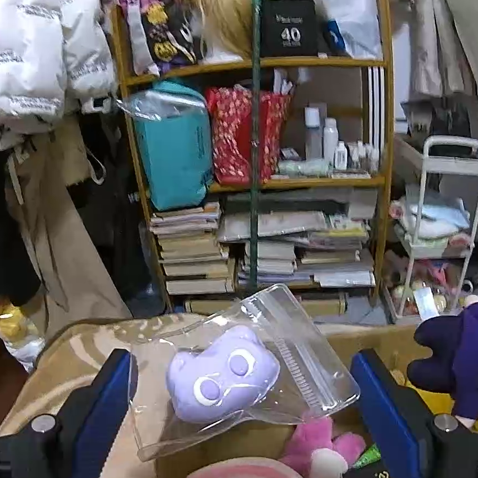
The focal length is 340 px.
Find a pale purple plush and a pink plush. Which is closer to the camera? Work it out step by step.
Pale purple plush: at (221, 379), depth ≈ 10.3 cm
Pink plush: at (320, 456), depth ≈ 21.3 cm
Comparison: 10.3 < 21.3
Closer to the camera: pale purple plush
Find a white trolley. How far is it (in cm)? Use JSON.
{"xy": [441, 235], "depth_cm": 75.2}
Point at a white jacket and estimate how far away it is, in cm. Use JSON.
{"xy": [17, 26], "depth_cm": 40.6}
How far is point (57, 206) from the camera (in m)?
0.801
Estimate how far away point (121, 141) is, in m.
0.949
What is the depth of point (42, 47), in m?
0.456
